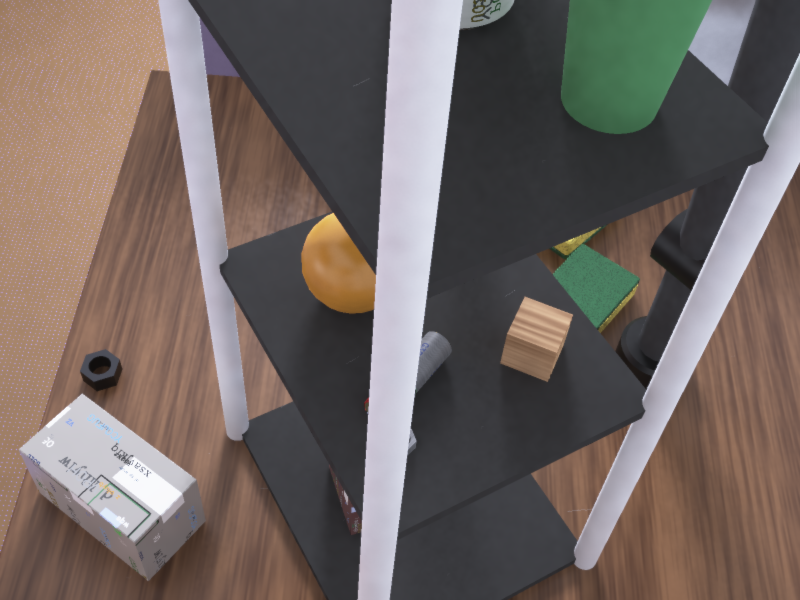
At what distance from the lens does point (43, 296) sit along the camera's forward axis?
1.975 meters

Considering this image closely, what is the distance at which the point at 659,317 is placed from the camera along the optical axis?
3.014 feet

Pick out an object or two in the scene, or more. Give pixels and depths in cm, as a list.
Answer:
- box (115, 485): 80.6 cm

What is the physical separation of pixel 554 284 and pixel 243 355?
1.201 feet

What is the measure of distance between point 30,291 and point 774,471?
59.20 inches

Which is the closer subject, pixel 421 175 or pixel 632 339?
pixel 421 175

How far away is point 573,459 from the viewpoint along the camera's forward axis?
930 millimetres

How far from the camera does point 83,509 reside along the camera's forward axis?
814mm

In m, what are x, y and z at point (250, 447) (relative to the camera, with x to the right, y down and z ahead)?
(-0.134, 0.132, 0.908)

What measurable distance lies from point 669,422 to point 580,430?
0.332 m

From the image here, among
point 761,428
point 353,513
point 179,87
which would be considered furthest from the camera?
point 761,428

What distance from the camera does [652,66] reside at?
445mm

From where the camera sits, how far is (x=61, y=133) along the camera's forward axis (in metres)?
2.252

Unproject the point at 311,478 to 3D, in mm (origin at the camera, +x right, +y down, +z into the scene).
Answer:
(-78, 157, 893)

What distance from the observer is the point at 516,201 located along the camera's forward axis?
0.451 m

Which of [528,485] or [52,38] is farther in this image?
[52,38]

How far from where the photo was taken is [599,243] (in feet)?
3.588

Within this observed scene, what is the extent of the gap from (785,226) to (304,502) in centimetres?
62.1
